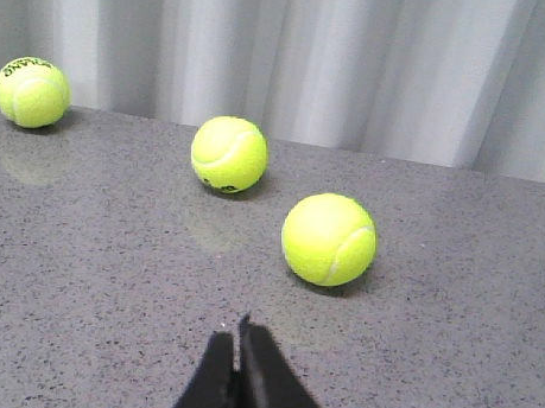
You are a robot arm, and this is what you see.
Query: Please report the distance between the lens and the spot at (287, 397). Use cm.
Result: 8.6 cm
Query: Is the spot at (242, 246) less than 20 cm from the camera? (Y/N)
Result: N
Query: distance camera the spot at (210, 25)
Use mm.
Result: 590 mm
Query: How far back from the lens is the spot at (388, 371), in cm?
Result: 37.0 cm
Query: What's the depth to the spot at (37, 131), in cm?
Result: 56.4 cm
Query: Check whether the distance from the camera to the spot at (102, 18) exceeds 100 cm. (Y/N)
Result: N
